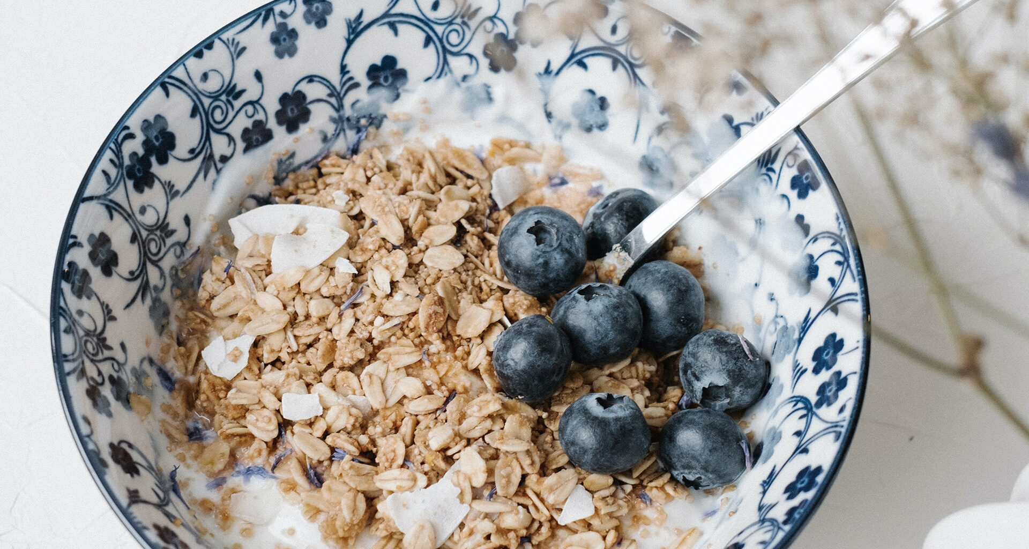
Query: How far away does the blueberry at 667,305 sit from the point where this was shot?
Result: 14.7 centimetres
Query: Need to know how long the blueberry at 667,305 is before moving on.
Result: 1.6 centimetres
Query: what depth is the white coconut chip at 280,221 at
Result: 16.3 centimetres
